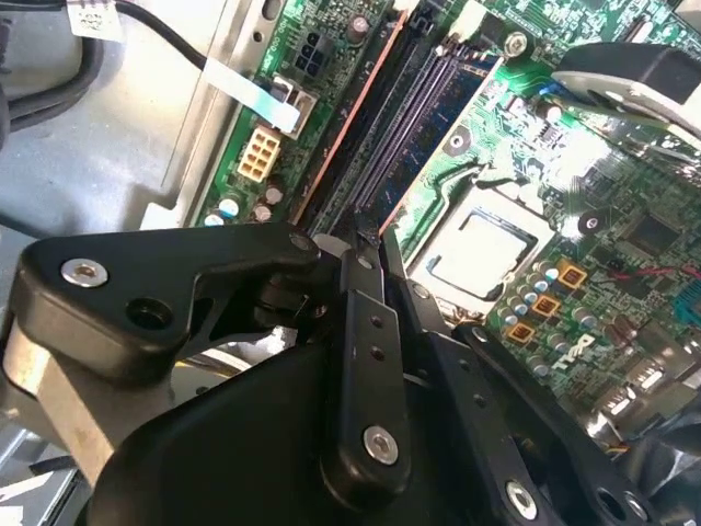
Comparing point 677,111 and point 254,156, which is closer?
point 677,111

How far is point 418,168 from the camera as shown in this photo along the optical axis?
15.7 cm

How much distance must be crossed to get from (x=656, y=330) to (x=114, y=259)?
24.8 centimetres

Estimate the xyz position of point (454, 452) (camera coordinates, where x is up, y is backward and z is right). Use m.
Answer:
(-0.033, -0.074, 0.018)

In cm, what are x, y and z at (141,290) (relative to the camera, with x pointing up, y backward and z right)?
(-0.5, -7.2, -3.5)

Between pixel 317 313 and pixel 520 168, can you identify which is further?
pixel 520 168

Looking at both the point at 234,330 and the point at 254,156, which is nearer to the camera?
the point at 234,330

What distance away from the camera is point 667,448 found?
7.08 inches

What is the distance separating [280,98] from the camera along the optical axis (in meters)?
0.150

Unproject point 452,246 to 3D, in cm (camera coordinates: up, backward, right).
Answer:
(0.7, -19.2, 4.6)

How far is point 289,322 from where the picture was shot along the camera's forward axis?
4.34 inches

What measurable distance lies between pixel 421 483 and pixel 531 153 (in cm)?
14.9

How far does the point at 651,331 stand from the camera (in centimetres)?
22.1

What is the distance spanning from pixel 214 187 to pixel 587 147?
155 millimetres

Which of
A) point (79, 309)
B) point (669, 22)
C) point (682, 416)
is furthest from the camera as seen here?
point (682, 416)

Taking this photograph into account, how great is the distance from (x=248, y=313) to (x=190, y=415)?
1.73 inches

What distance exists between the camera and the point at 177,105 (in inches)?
7.07

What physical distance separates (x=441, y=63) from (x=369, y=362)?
0.120 meters

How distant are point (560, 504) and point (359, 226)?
0.098 metres

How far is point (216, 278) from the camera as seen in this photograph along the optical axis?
0.088 m

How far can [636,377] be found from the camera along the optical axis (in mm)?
234

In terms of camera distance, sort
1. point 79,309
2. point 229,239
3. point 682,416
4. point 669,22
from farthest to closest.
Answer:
1. point 682,416
2. point 669,22
3. point 229,239
4. point 79,309

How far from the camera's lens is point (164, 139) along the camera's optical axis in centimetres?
18.6
